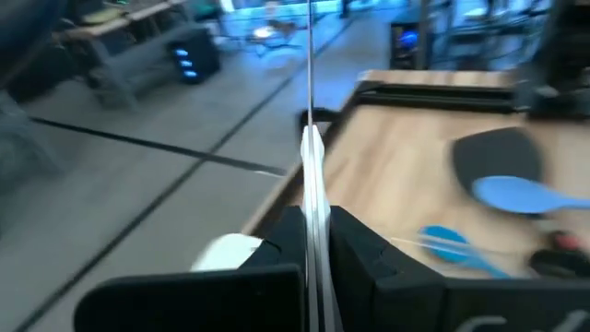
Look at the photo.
The distance between the lens and the spot at pixel (169, 157) is 2.3 m.
The spot at pixel (482, 141) lies at roughly 0.4 m from the camera.
The z-distance from the camera to the spot at pixel (564, 87) is 0.5 m.
The real-world distance between the spot at pixel (223, 159) and the spot at pixel (41, 278) is approximately 1.2 m.
A string stretched from the spot at pixel (134, 194) to the spot at pixel (564, 87) would measure 2.3 m.
In camera coordinates, the spot at pixel (223, 159) has a depth of 2.2 m.
When the spot at pixel (467, 171) and the spot at pixel (41, 278) are compared by camera distance, the farther is the spot at pixel (41, 278).
